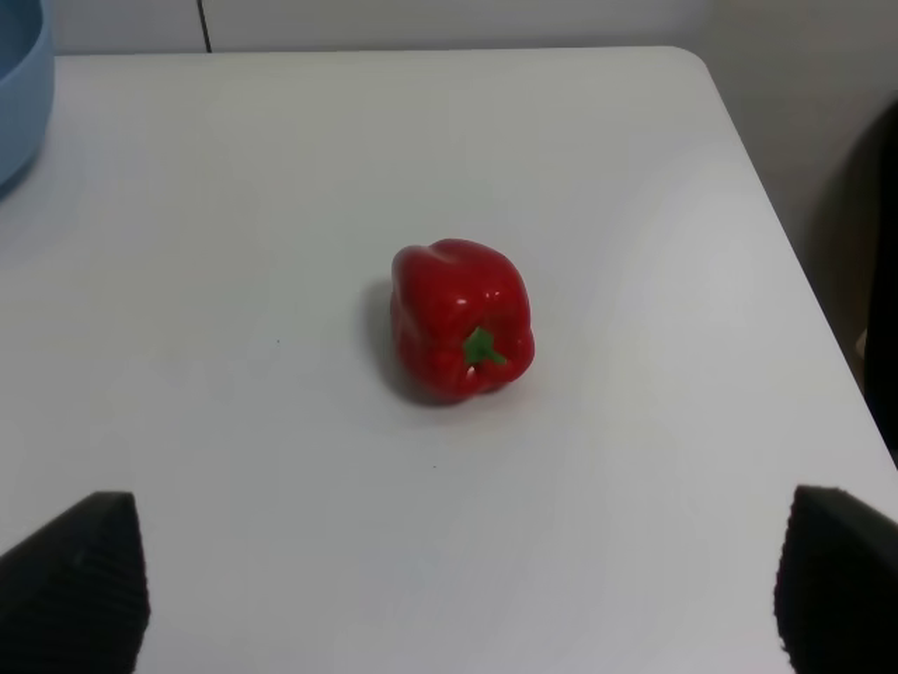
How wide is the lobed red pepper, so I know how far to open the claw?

7.3 centimeters

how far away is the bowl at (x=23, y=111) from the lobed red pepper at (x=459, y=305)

27.4 centimeters

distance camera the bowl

47.7 centimeters

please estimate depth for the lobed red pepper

41.5 centimeters

